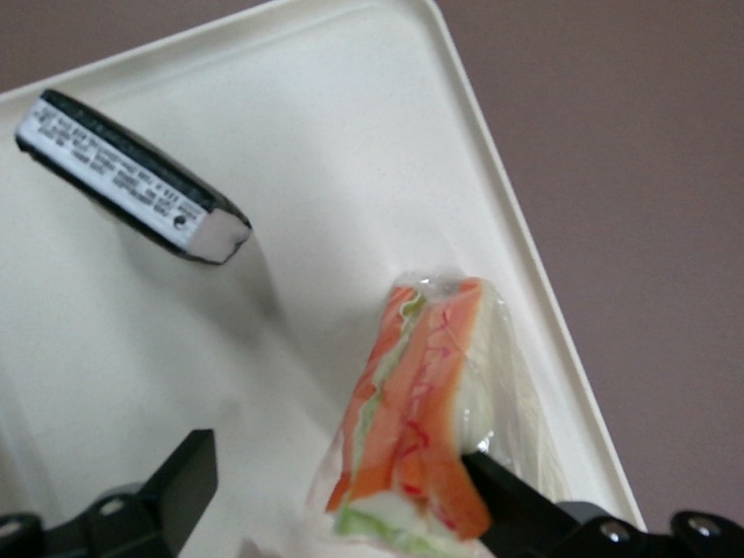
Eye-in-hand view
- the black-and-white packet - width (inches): 1
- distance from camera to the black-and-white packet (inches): 6
